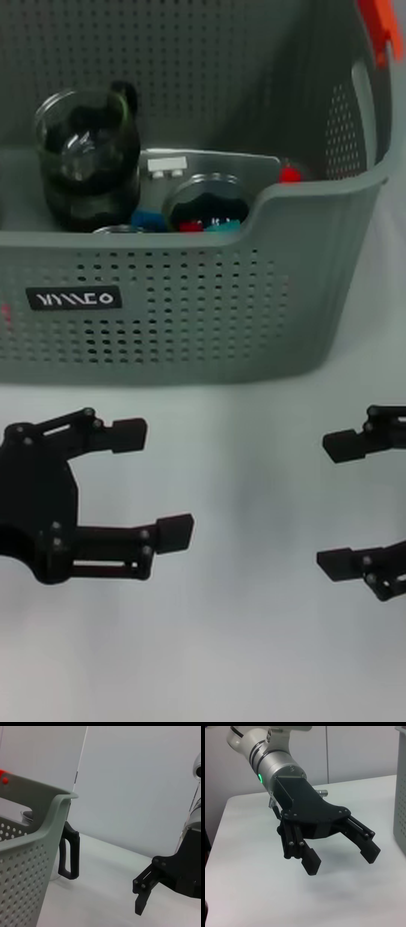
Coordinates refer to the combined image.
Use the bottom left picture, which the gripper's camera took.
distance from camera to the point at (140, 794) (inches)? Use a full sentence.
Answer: Looking through the camera, the point at (140, 794) is about 32.6 in away.
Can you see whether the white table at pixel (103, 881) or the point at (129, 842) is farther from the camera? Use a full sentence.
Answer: Given the white table at pixel (103, 881) and the point at (129, 842), the farther one from the lens is the point at (129, 842).
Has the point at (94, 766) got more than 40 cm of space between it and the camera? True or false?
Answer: True.
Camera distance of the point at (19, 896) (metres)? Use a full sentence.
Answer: The point at (19, 896) is at a depth of 0.245 m.
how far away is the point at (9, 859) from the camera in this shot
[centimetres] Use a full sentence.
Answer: The point at (9, 859) has a depth from the camera of 21.0 cm.
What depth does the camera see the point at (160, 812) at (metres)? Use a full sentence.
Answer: The point at (160, 812) is at a depth of 0.820 m.
